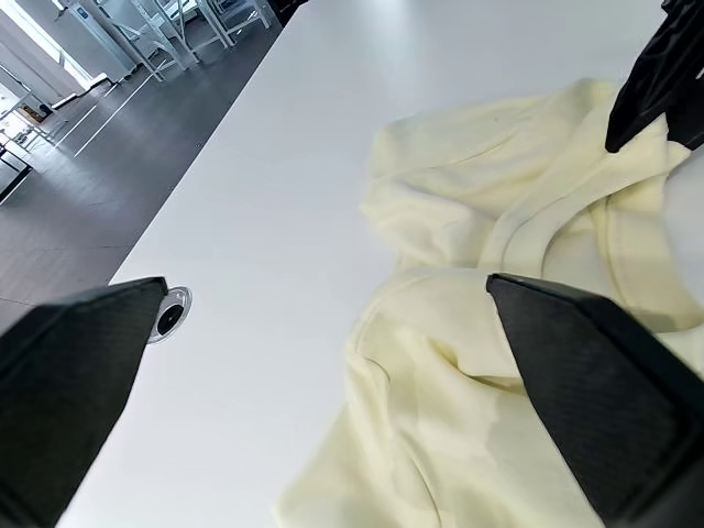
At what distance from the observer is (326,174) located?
36.9cm

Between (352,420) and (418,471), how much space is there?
0.046 metres

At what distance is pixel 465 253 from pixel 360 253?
0.088 m

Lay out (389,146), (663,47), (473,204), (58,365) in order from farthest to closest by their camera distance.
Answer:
(389,146) → (473,204) → (663,47) → (58,365)

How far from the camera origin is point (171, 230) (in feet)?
1.497

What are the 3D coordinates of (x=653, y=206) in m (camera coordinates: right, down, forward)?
(0.166, -0.040, 0.182)

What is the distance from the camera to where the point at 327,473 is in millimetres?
184

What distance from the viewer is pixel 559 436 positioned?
71 mm

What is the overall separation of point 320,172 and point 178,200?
256 mm

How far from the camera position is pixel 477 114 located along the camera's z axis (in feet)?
1.007

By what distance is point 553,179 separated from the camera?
21.4 centimetres

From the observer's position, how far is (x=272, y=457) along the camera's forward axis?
206mm

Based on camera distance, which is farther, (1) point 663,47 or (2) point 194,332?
(2) point 194,332

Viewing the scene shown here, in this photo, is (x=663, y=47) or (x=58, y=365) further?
(x=663, y=47)

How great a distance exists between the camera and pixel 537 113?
0.855 feet

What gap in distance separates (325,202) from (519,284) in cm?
27.6

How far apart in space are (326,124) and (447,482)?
1.366 ft

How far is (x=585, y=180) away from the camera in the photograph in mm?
202

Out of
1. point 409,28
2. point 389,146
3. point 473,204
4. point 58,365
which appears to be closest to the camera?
point 58,365

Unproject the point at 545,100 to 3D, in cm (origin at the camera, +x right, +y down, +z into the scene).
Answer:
(15.7, -14.4, 27.0)

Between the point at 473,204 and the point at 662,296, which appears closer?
the point at 662,296

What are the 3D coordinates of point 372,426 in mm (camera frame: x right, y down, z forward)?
(12, 81, 182)

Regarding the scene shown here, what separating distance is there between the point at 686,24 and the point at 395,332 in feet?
0.666
